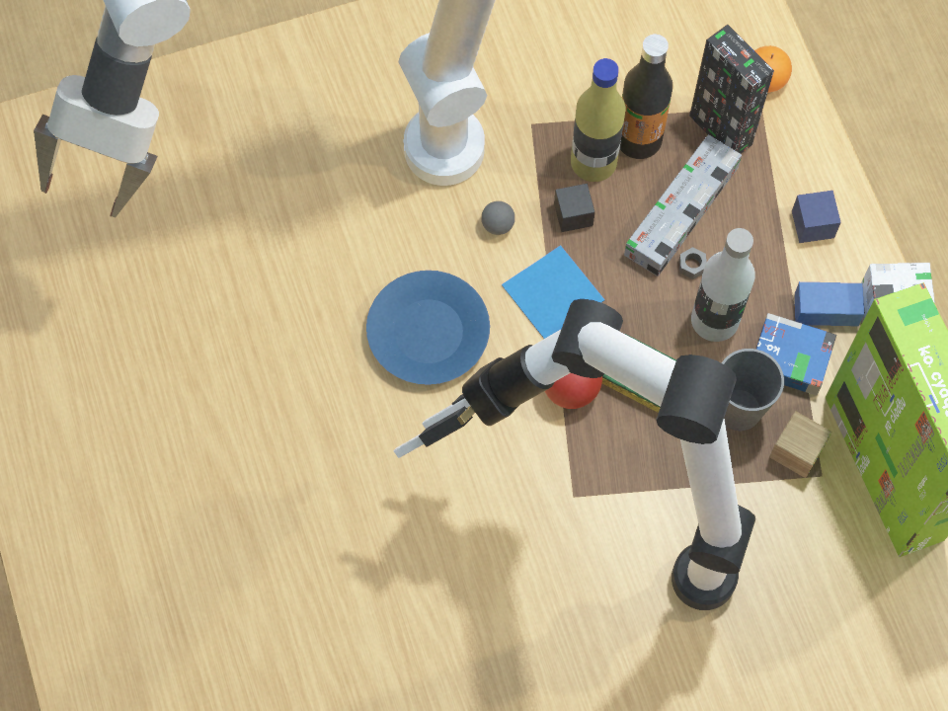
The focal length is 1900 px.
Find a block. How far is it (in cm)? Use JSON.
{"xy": [816, 216], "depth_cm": 236.0}
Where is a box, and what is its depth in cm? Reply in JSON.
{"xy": [797, 352], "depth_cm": 231.0}
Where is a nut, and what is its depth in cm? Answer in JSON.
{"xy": [692, 255], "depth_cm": 237.8}
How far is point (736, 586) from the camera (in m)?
2.201
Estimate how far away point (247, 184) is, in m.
2.425
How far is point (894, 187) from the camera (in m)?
3.254
